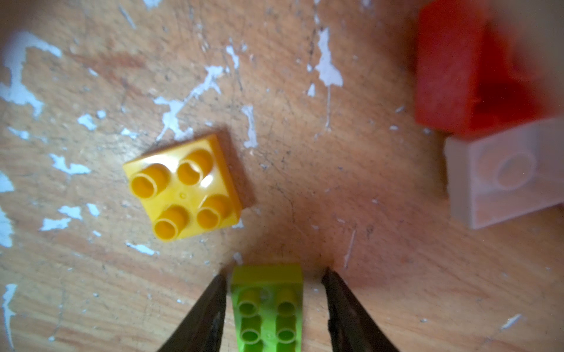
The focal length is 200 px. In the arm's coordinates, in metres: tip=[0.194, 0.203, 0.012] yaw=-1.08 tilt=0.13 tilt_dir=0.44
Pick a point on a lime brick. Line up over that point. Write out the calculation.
Lime brick: pixel (268, 304)
Spot straight below the gripper: (277, 283)
Error right in the picture ≈ -0.005 m
Error up in the picture ≈ -0.002 m
Picture right, in the arm's axes = (cos(yaw), sin(yaw)) = (cos(-1.08), sin(-1.08)) = (0.471, -0.882)
Picture up, in the arm's axes = (-sin(yaw), cos(yaw)) = (0.882, 0.471)
Move = error right × picture right + error up × picture up = -0.005 × (0.471, -0.882) + (-0.002) × (0.882, 0.471) = (-0.004, 0.003) m
Target = tip + move = (0.194, 0.203) + (-0.004, 0.003) = (0.190, 0.206) m
Length of the move = √((-0.004)² + 0.003²) = 0.005 m
Lined up already (within 0.02 m)? 0.005 < 0.02, so yes
